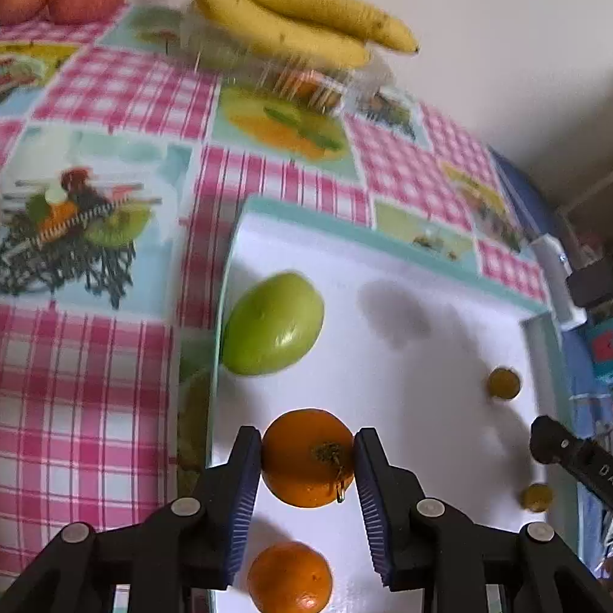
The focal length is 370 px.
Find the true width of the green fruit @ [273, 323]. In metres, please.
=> 0.036 metres
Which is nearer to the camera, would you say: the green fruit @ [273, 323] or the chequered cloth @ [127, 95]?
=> the green fruit
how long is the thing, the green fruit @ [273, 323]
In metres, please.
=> 0.051 metres
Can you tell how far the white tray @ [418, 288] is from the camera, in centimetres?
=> 24.7 centimetres
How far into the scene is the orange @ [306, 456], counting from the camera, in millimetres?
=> 110 millimetres
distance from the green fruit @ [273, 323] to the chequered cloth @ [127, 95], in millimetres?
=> 198 millimetres
